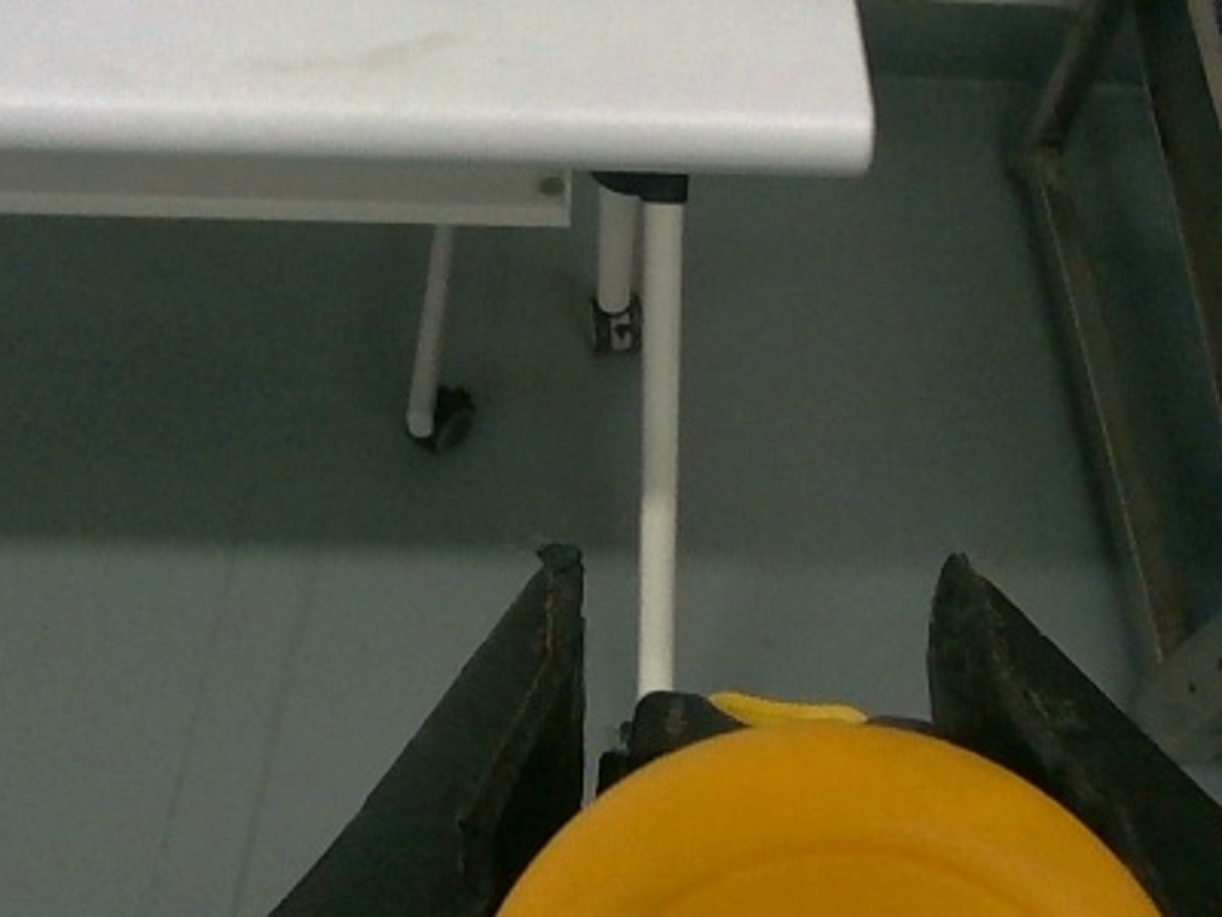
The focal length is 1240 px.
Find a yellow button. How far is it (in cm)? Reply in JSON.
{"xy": [789, 878], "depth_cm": 6.3}
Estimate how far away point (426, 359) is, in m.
1.087
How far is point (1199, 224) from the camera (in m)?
1.027
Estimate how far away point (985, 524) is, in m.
1.133
